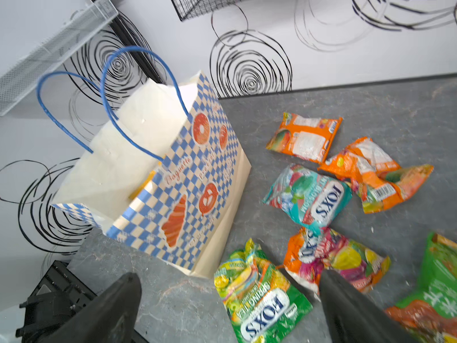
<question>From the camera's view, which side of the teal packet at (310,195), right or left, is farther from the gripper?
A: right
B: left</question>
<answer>A</answer>
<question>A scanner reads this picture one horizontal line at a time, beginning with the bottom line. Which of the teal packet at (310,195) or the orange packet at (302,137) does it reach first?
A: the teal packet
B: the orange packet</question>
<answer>A</answer>
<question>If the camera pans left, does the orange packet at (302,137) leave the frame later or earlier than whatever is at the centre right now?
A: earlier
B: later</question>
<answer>A</answer>
